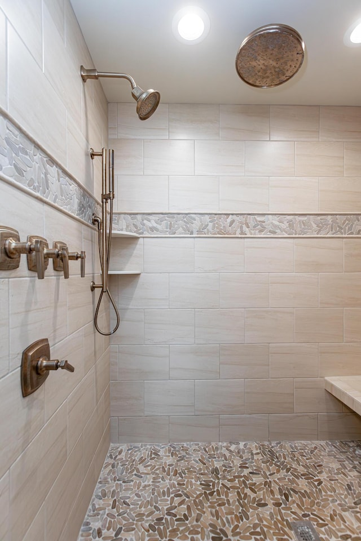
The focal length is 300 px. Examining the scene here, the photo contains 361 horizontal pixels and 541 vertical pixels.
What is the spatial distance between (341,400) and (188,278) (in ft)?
4.20

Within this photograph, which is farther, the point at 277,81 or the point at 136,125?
the point at 136,125

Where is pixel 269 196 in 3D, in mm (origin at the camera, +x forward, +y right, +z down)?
(2121, 638, -529)

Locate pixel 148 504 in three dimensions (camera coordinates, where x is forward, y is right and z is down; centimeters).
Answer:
(153, -17, 121)

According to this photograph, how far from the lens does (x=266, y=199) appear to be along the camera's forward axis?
6.95 feet

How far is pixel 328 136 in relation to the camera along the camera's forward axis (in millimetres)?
2135

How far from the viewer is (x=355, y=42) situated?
154 cm

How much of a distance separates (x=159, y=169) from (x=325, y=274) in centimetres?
140

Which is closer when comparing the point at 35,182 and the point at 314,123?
the point at 35,182

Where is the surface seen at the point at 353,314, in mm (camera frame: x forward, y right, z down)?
(2148, 1250, 316)

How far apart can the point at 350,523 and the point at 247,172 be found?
2058 millimetres

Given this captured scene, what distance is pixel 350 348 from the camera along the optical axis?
2145 mm

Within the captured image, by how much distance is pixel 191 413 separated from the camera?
209cm

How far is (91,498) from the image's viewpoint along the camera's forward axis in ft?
5.09

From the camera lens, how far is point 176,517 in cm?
145

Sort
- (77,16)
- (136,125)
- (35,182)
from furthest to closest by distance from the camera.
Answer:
1. (136,125)
2. (77,16)
3. (35,182)

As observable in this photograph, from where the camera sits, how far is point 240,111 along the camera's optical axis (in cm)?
210

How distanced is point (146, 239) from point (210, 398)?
47.2 inches

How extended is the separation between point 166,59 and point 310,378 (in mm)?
2254

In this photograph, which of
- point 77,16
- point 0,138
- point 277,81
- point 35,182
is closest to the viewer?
point 0,138

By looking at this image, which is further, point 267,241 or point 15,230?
point 267,241

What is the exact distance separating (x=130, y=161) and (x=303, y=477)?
2.26 m

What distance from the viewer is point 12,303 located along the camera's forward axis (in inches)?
31.4
